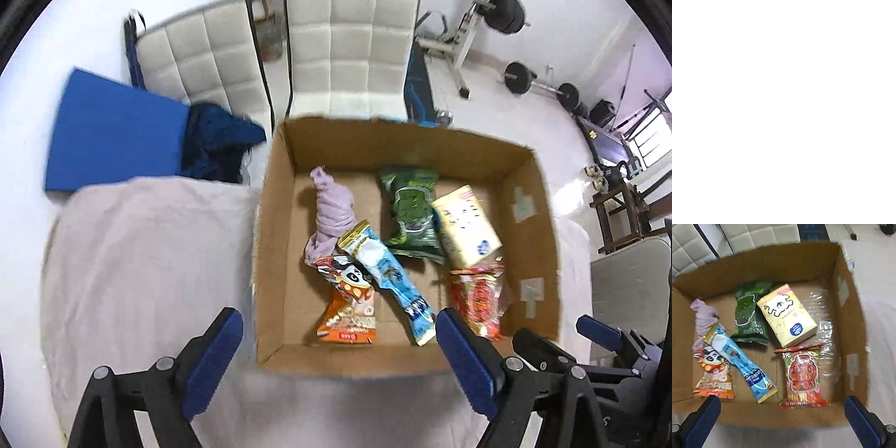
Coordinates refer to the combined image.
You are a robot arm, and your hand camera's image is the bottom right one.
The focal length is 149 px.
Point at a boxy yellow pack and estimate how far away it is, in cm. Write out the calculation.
Pixel: (787, 315)
Edges: (770, 326), (803, 306)
Apparent size = sqrt((803 - 770)**2 + (326 - 306)**2) = 39 px
True size ~ 5.7 cm
Depth = focal length * true size / apparent size = 149 * 5.7 / 39 = 21.8 cm
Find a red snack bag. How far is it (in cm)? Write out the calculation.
Pixel: (802, 377)
Edges: (803, 351), (805, 406)
Apparent size = sqrt((805 - 803)**2 + (406 - 351)**2) = 55 px
True size ~ 8.1 cm
Depth = focal length * true size / apparent size = 149 * 8.1 / 55 = 21.9 cm
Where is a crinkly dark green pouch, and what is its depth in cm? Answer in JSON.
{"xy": [749, 313], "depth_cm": 23.1}
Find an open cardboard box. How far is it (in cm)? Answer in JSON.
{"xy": [852, 325], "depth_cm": 18.0}
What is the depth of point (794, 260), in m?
0.218
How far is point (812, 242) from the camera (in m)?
0.173
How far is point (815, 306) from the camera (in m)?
0.259
